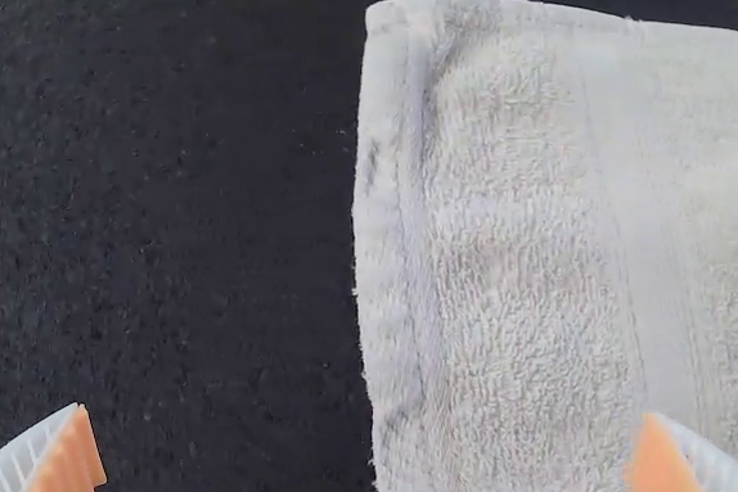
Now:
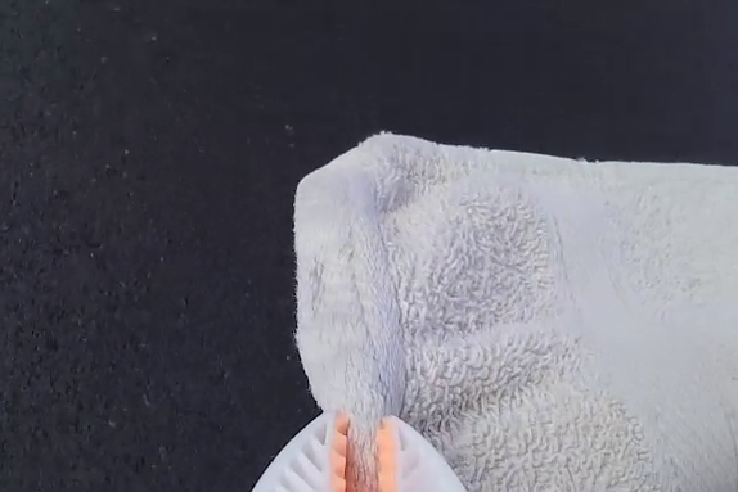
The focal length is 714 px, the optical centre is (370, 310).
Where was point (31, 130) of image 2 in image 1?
[94, 124]
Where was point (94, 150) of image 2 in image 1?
[153, 146]
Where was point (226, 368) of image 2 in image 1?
[264, 369]
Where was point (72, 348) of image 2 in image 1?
[115, 340]
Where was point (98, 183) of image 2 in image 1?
[154, 178]
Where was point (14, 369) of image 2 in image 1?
[59, 356]
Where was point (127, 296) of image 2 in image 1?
[173, 291]
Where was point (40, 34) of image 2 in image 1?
[110, 29]
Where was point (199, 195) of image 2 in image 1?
[253, 194]
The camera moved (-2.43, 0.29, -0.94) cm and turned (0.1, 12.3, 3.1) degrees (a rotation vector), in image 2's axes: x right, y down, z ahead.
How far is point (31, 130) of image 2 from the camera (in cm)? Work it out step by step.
Same point in image 1: (94, 124)
Lens distortion: too large to triangulate
Depth ≈ 17.3 cm
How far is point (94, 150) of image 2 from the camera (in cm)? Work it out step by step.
Same point in image 1: (153, 146)
Lens distortion: too large to triangulate
Depth ≈ 17.4 cm
